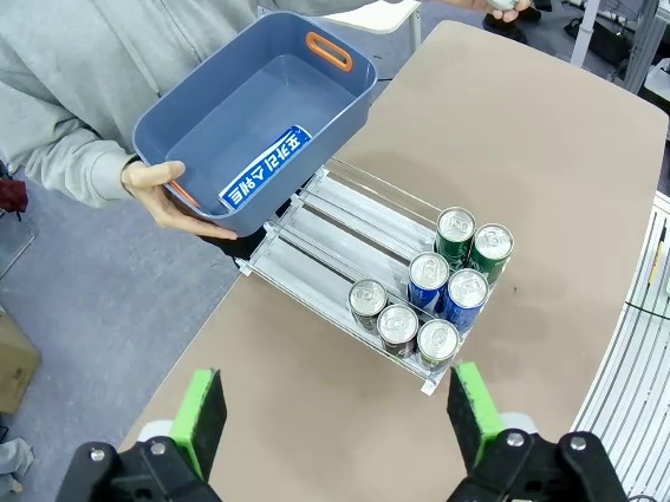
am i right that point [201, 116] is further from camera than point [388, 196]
no
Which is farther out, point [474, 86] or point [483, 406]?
point [474, 86]
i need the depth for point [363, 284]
55.6 cm
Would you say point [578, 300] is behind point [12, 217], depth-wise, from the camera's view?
no
